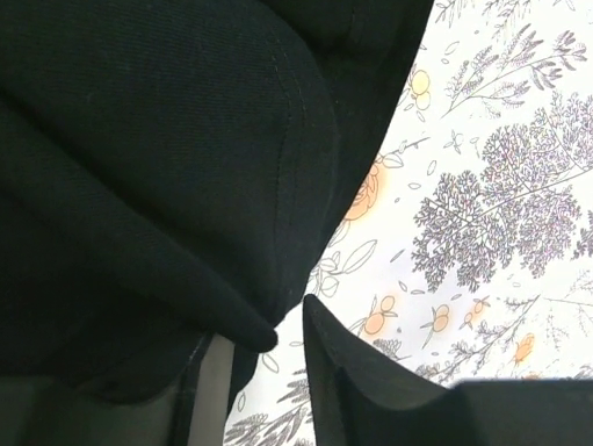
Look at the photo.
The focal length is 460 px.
Operator: How far does the black shirt at pixel (x=82, y=139) lie from the point of view of this shot?
a. 0.08 meters
b. 0.13 meters
Robot: a
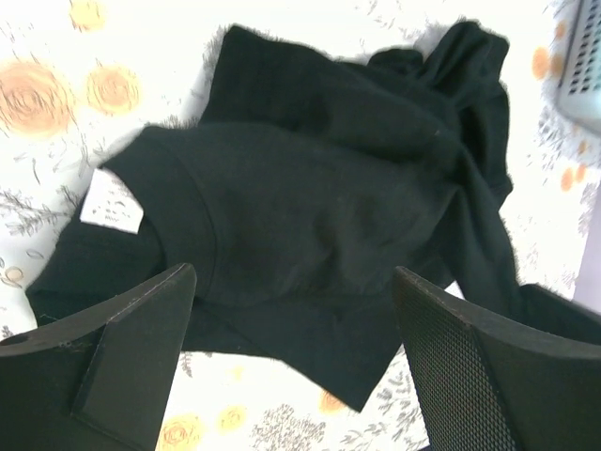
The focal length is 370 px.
Operator: How far does the white label at pixel (x=113, y=202) lie from the point of view of this shot?
a. 0.35 meters
b. 0.68 meters
c. 1.32 meters
d. 0.18 meters
Robot: d
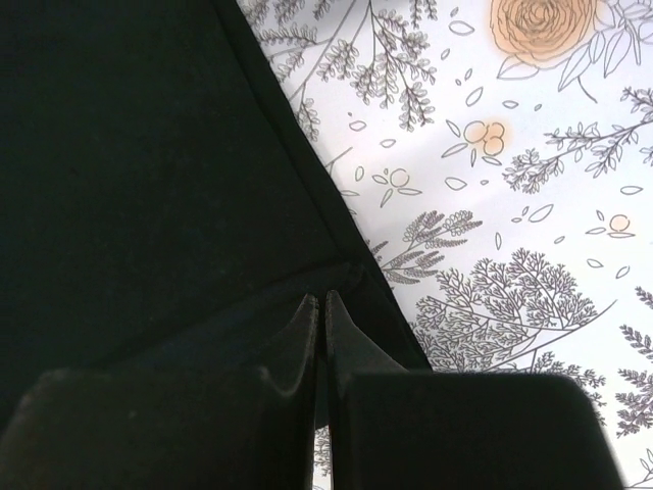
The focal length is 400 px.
Operator: How far does the black t-shirt at pixel (x=134, y=153) lie from the point of view of this shot?
a. 0.19 meters
b. 0.11 meters
Robot: a
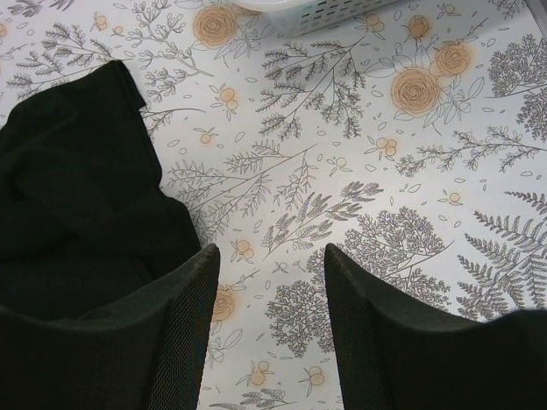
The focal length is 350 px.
Operator: How far does the tablecloth at pixel (x=271, y=250) lie from the point of view of this shot?
a. 0.28 meters
b. 0.14 meters
c. 0.57 meters
Robot: a
